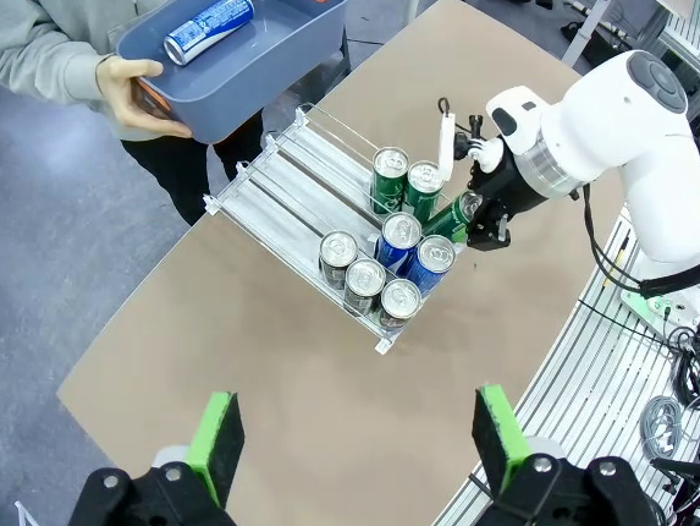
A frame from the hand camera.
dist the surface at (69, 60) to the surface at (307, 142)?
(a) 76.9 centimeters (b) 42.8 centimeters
b
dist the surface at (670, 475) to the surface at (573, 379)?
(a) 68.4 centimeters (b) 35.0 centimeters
b
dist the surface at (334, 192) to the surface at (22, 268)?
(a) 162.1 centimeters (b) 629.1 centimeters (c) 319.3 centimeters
a
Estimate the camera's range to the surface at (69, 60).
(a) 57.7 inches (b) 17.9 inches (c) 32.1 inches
b
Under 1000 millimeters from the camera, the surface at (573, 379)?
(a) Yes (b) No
a
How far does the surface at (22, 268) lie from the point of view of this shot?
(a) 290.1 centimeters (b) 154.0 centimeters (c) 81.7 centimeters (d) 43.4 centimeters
b
